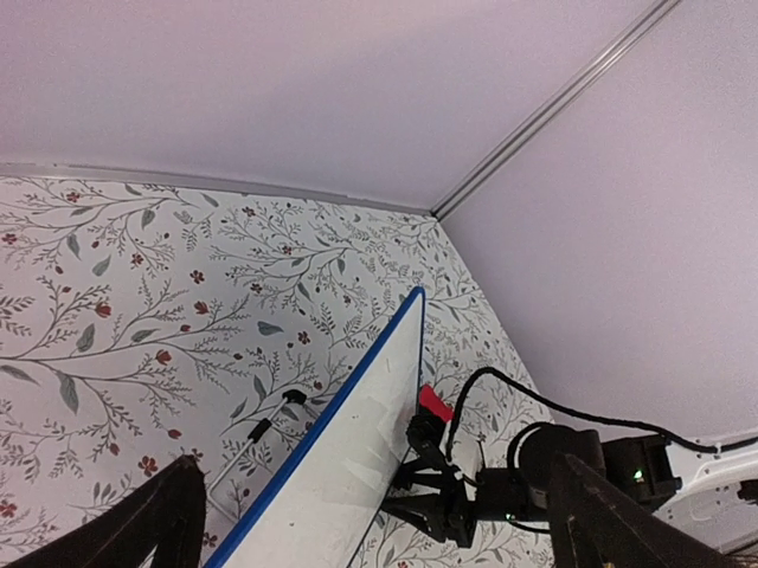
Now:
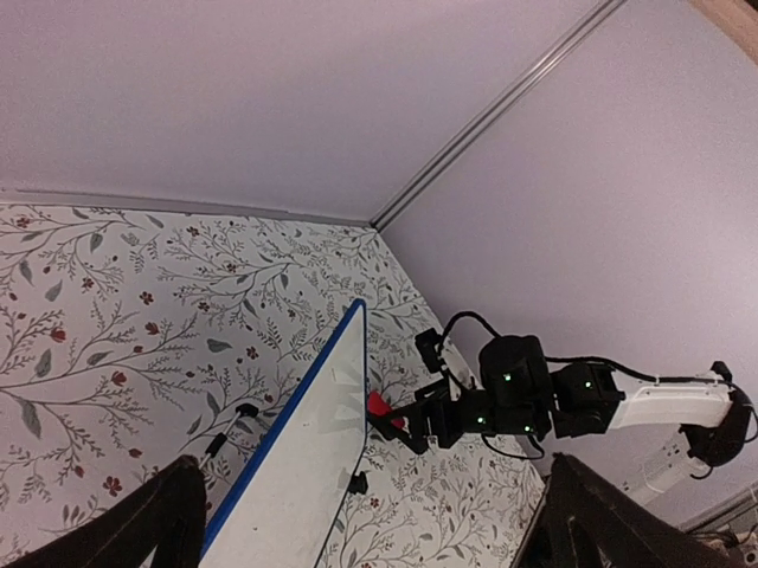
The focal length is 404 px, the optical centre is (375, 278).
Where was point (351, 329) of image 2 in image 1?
[407, 319]
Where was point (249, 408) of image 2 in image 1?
[296, 395]
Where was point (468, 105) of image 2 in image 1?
[533, 94]
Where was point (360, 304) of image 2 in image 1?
[419, 293]
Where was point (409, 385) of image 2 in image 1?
[462, 379]
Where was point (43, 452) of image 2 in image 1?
[78, 427]
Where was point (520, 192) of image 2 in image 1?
[584, 186]
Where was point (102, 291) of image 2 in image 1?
[151, 268]
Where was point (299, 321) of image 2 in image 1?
[354, 307]
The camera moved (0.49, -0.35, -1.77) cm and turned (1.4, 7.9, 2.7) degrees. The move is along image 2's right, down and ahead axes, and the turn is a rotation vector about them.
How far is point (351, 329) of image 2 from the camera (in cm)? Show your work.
Same point in image 1: (407, 319)
Lens distortion: small
Corrected for the turn = (407, 319) rotated by (-1.4, -7.9, -2.7) degrees = (353, 329)
Disparity in x = 353 - 351 = 2 px, too small to triangulate
Estimated depth: about 33.9 cm
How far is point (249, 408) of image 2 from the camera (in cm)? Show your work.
Same point in image 1: (296, 395)
Lens distortion: too large to triangulate
Estimated depth: about 40.3 cm
